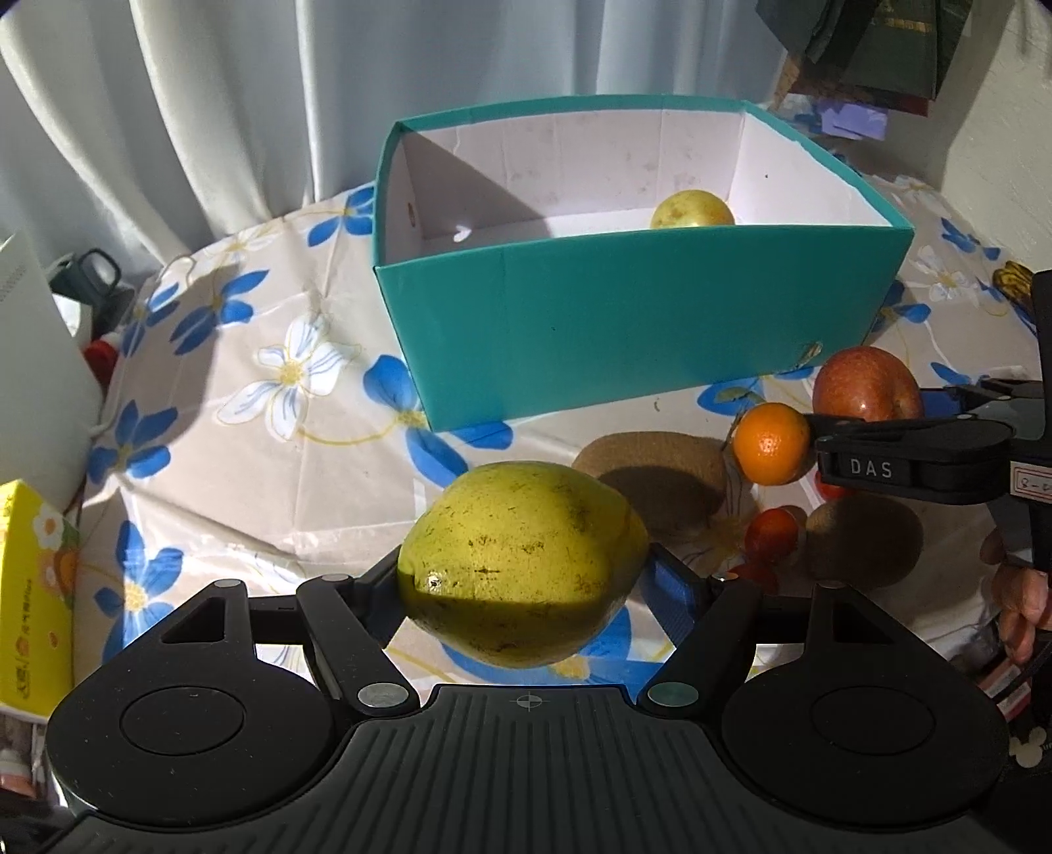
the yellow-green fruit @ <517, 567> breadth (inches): 2.0
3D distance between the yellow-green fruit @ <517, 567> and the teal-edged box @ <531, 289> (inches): 5.0
